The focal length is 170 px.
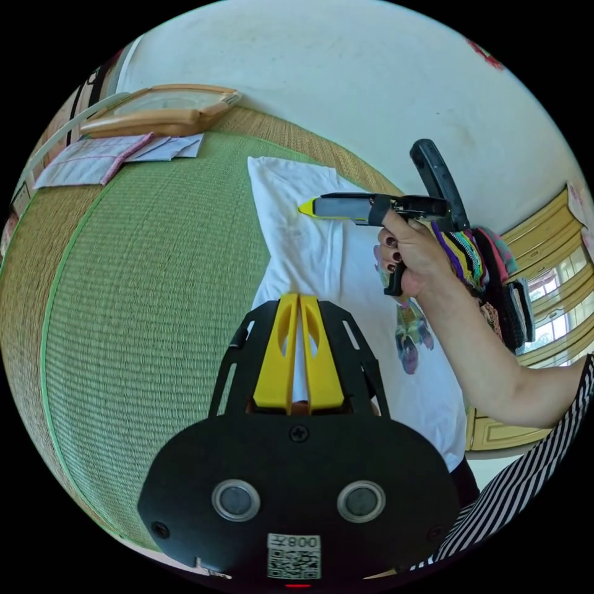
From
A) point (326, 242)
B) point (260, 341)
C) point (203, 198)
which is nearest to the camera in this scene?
point (260, 341)

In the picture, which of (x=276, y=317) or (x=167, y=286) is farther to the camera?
(x=167, y=286)

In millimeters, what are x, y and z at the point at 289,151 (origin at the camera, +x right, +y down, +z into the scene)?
(-23, -337, 305)

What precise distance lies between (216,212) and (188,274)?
8.8 cm

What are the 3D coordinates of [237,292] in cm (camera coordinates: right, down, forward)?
(-6.0, -0.8, 16.2)

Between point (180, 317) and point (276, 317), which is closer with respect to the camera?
point (276, 317)

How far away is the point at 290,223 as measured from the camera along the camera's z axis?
22.1 centimetres

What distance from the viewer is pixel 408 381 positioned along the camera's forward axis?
0.233m

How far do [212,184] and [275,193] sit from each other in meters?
0.092

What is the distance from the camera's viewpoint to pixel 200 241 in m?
0.159

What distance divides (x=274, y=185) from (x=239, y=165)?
75 millimetres

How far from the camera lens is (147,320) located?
0.114 m

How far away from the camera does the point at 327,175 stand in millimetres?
317

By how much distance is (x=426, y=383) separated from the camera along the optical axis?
255 millimetres

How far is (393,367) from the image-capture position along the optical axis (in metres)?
0.228

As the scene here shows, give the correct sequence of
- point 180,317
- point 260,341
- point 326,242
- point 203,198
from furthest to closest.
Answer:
point 326,242 → point 203,198 → point 180,317 → point 260,341

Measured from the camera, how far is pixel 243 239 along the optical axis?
18.4cm

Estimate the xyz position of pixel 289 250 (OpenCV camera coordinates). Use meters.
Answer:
(-0.012, -0.060, 0.203)

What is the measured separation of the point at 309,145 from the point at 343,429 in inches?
22.80

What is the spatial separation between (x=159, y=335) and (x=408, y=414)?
34.0 centimetres

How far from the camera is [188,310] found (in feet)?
0.443

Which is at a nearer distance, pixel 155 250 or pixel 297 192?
pixel 155 250

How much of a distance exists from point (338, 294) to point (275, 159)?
27.1 cm
